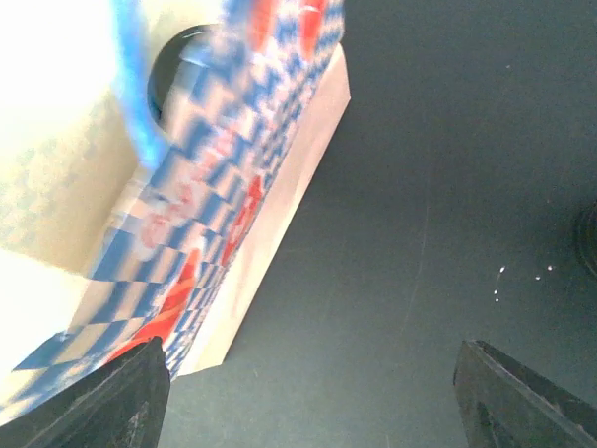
How far from the camera would you say the surface at (x=158, y=384) is?
a: 0.02 metres
b: 0.04 metres
c: 0.09 metres
d: 0.01 metres
-> c
How far from the camera would you say the surface at (x=491, y=253) is?
a: 0.17 metres
b: 0.34 metres
c: 0.66 metres
-> b
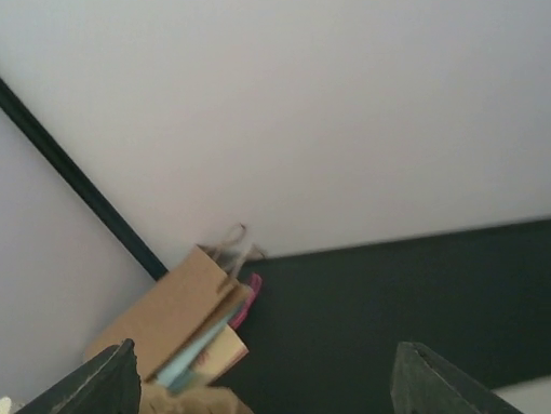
How far from the camera would you say the surface at (x=433, y=283) is?
a: 0.55 metres
b: 1.00 metres
-> a
How far from the camera would you say the surface at (x=86, y=263) is?
a: 3.75 metres
b: 7.80 metres
c: 0.87 metres
d: 1.81 metres
-> c
